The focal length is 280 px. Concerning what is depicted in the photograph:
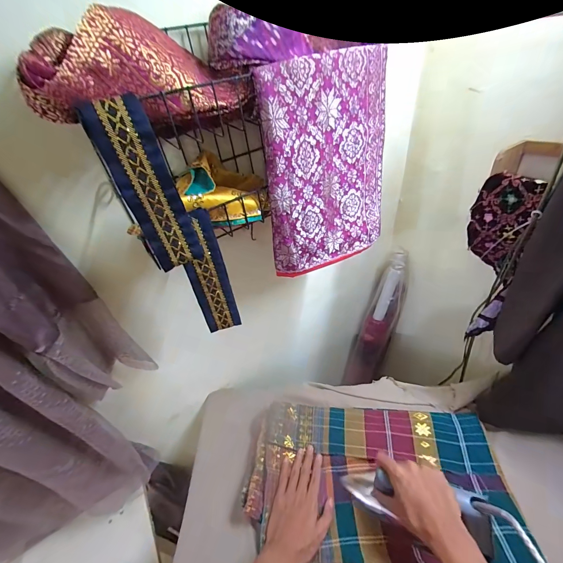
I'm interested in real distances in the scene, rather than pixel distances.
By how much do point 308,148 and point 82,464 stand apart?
0.677m

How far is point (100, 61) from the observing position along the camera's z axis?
24.0 centimetres

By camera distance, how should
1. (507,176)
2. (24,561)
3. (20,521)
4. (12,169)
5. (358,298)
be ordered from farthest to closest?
(358,298) → (24,561) → (20,521) → (507,176) → (12,169)

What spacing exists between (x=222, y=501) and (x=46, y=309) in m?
0.454

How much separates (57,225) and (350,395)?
2.083ft

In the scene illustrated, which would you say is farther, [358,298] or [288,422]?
[358,298]

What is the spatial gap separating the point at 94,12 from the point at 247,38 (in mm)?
141

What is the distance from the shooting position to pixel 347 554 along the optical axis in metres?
0.444

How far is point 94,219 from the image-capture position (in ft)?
1.253

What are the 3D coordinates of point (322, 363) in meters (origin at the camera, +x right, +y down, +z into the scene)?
(0.144, 0.289, 1.016)

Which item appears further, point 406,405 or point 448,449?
point 406,405

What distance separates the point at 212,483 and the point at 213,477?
0.036ft

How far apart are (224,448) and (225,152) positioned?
583mm

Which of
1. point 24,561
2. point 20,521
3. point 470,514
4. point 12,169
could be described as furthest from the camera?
point 24,561

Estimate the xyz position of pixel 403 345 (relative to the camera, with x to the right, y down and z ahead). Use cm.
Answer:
(41.9, 21.8, 97.9)

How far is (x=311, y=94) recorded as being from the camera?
1.141 ft

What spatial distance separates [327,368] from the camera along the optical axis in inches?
40.48

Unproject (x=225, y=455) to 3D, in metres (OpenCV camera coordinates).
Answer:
(-0.118, 0.362, 0.596)

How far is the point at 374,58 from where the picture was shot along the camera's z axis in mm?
374

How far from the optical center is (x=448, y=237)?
717 millimetres

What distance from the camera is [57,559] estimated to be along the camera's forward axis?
0.596 metres

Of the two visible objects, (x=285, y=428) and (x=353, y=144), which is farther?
(x=285, y=428)

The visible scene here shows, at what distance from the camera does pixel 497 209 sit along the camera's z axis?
50.5 cm
